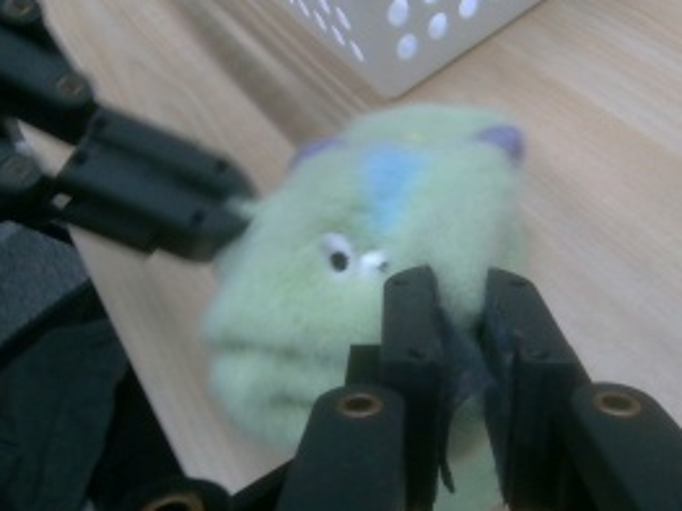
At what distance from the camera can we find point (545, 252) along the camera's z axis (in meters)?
0.177

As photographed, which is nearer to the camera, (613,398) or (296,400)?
(613,398)

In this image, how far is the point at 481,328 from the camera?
0.305 ft

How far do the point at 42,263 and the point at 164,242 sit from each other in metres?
1.232

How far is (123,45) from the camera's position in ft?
1.054

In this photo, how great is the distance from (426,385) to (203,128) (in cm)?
21.7

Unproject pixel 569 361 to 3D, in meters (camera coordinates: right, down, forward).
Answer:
(0.030, 0.014, 0.071)

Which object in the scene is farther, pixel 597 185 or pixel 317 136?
pixel 317 136

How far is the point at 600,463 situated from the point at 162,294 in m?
0.190

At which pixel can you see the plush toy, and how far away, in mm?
[372,224], 112 mm

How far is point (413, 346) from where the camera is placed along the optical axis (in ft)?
0.251

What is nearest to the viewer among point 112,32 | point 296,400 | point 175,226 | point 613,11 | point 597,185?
point 296,400

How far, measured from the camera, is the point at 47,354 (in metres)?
0.340

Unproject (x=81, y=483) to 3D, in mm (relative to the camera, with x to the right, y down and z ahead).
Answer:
(-125, 111, 283)

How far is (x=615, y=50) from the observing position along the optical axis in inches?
8.29

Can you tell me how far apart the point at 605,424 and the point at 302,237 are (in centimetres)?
6.9

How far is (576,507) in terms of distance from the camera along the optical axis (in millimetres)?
62

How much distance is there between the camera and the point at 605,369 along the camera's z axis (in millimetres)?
152
